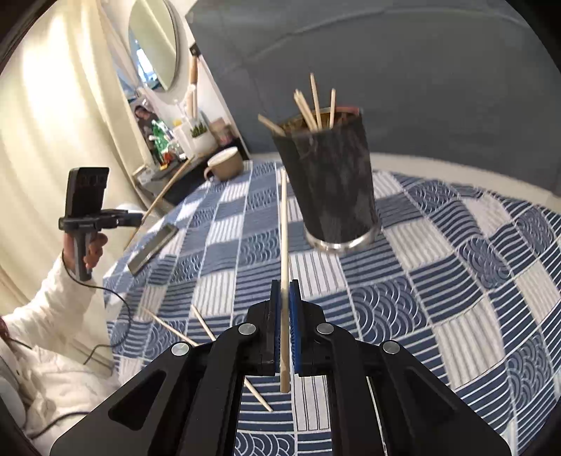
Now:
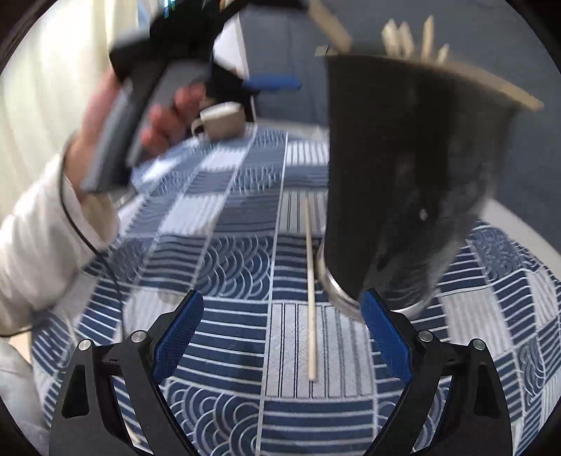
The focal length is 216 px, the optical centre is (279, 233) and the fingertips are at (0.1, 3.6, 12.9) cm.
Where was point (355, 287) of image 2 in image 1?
[323, 238]
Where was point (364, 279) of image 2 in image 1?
[323, 233]
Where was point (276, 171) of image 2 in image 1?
[272, 190]
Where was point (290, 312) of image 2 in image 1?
[294, 260]
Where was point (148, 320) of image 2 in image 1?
[213, 291]
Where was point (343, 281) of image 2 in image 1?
[318, 236]
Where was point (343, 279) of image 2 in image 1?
[317, 236]
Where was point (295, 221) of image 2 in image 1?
[295, 214]
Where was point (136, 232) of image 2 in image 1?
[188, 251]
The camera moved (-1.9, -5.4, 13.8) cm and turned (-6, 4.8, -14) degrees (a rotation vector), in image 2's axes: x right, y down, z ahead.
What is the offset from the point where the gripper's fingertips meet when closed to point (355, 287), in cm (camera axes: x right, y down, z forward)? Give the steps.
In image 1: (323, 238)
Lens distortion: too large to triangulate
Estimated depth: about 13.5 cm
Right of the camera: about 5.1 cm
Down from the camera: about 3.6 cm
Offset = (right, down, depth) - fingertips = (5.1, 3.6, 13.5) - (0.1, 3.6, 12.9) = (5.0, 0.0, 0.6) cm
Is that point where the fingertips would close? maybe
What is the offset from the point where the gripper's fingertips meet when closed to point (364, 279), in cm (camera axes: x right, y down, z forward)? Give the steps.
In image 1: (323, 233)
Lens distortion: too large to triangulate
Estimated depth: about 12.4 cm
Right of the camera: about 5.2 cm
Down from the camera: about 2.8 cm
Offset = (right, down, depth) - fingertips = (5.2, 2.8, 12.4) - (0.1, 3.6, 12.9) = (5.1, -0.8, -0.5) cm
Is that point where the fingertips would close? no
